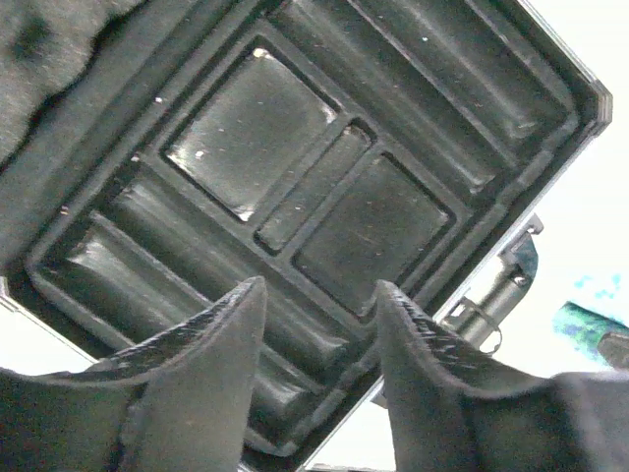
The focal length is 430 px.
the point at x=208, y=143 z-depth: 27.2 centimetres.
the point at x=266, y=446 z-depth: 26.7 centimetres.
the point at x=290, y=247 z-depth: 27.0 centimetres.
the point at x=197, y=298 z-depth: 26.5 centimetres.
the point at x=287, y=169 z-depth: 27.5 centimetres.
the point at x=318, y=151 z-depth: 26.8 centimetres.
